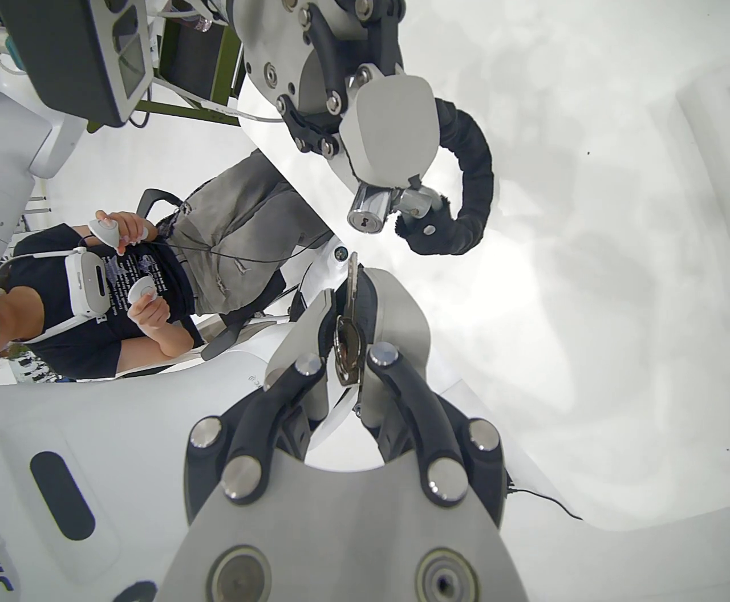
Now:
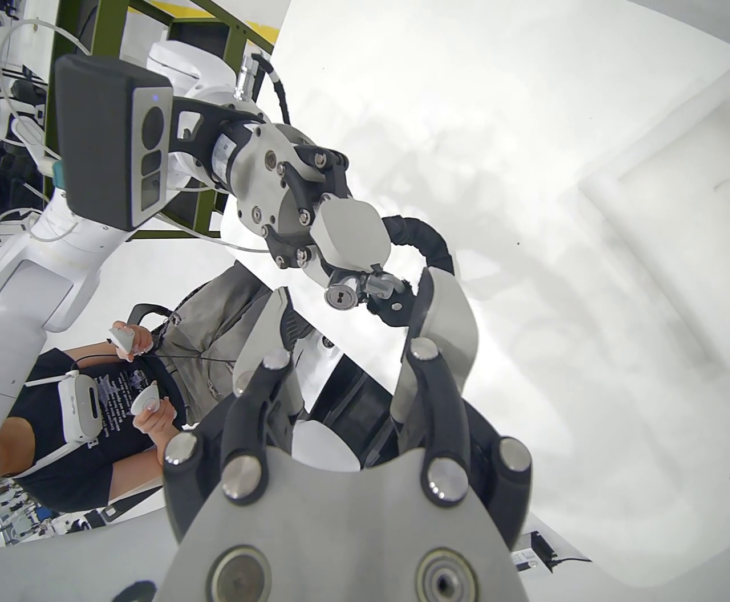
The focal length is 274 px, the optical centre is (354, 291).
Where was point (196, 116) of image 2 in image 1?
out of view
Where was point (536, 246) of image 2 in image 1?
[607, 160]
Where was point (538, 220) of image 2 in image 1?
[618, 128]
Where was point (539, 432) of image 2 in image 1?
[547, 367]
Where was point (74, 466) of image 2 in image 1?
[83, 338]
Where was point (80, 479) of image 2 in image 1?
[89, 351]
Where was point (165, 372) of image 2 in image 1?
[175, 261]
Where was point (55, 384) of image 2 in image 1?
[62, 258]
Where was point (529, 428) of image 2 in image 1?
[537, 362]
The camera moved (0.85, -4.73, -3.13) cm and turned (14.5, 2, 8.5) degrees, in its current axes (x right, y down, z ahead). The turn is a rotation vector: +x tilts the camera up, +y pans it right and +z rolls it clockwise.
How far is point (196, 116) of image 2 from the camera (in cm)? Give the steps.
In image 1: out of view, so can't triangulate
Depth ≈ 19.1 cm
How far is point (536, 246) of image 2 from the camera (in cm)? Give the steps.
In image 1: (607, 160)
Lens distortion: too large to triangulate
Depth ≈ 33.4 cm
